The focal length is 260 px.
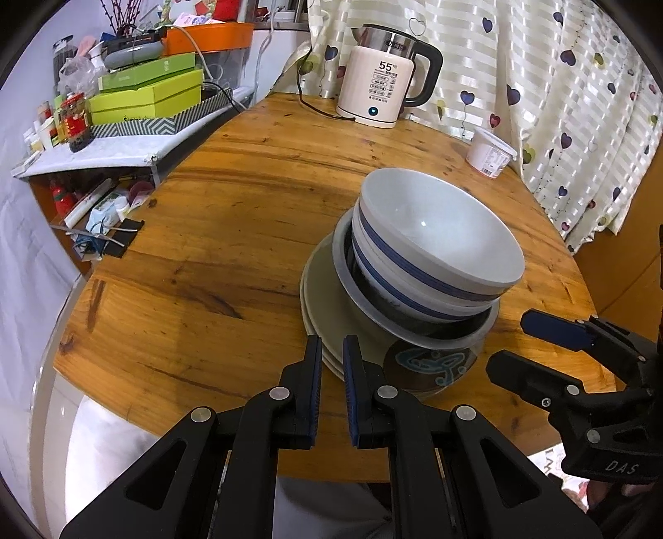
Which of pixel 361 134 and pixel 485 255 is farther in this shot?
pixel 361 134

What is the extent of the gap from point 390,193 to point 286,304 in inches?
4.42

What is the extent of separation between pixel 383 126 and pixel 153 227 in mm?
492

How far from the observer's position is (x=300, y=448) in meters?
0.068

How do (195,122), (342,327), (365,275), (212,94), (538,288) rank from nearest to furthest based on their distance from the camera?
(365,275)
(342,327)
(538,288)
(195,122)
(212,94)

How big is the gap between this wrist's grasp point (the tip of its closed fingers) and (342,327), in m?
0.029

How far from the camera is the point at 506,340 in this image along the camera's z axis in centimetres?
21.3

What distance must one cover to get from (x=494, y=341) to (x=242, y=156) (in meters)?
0.383

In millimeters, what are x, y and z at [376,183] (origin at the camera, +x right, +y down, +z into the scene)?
(29, -58, 146)

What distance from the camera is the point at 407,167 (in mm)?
378

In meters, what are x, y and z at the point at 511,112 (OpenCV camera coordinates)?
(0.527, -0.475, 0.472)

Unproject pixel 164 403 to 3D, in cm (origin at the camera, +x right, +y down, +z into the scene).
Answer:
(-11.3, 8.6, 13.1)

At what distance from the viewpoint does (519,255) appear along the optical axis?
0.406 ft

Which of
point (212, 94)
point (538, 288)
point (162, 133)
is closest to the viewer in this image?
point (538, 288)

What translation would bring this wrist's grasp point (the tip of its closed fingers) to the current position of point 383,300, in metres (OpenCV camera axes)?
(0.029, -0.023, 0.001)

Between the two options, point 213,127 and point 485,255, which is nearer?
point 485,255

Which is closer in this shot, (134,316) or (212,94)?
(134,316)

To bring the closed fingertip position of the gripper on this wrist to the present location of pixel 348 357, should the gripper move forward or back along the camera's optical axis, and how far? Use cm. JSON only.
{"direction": "back", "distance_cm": 3.2}

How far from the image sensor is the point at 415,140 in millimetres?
484

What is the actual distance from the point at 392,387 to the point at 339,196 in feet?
0.817

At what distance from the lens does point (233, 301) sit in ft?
0.617

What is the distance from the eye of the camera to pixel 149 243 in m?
0.204

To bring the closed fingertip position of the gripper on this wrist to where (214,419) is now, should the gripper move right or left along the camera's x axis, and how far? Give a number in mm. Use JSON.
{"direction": "left", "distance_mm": 35}

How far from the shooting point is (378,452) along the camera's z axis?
5.54 inches

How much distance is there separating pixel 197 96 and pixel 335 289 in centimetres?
53.0

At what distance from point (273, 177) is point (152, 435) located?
0.964ft

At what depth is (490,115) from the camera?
551mm
